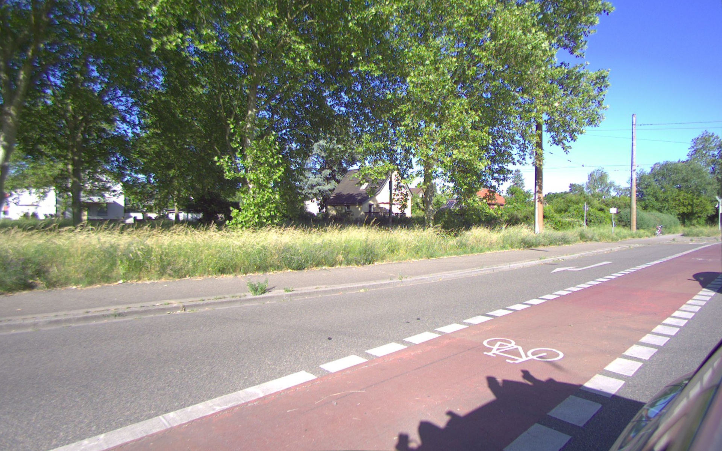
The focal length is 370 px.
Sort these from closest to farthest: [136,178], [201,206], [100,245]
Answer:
[100,245] < [201,206] < [136,178]

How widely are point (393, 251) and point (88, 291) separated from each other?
8466mm

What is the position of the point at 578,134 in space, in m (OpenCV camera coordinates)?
(11.09, -4.17, 18.62)

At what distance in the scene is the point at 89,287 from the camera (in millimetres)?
7546

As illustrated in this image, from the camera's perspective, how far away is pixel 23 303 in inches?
245

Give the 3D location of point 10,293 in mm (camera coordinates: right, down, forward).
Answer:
(-6369, 1288, 6884)

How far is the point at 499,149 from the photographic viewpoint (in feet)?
61.2

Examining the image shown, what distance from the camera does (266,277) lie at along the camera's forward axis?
8863 mm

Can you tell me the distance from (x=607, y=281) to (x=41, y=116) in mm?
35066

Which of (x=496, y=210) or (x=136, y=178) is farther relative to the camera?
(x=136, y=178)

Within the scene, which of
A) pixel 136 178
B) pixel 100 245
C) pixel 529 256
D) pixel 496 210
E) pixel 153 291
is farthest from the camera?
pixel 136 178

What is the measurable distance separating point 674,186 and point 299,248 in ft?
215

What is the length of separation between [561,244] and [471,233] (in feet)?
23.9

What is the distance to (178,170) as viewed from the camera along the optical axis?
2763 centimetres

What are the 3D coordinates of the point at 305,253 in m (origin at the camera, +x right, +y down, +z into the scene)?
(-1.42, 0.86, 10.49)

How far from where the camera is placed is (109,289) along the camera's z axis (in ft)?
24.2

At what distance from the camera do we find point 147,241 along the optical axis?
9217mm

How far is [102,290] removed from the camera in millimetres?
7339

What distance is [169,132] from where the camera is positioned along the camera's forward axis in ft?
78.4

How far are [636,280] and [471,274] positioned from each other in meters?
4.01

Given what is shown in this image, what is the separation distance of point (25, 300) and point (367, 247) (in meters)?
7.93

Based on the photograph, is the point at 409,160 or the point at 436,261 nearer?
the point at 436,261

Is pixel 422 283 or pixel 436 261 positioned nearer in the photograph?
pixel 422 283
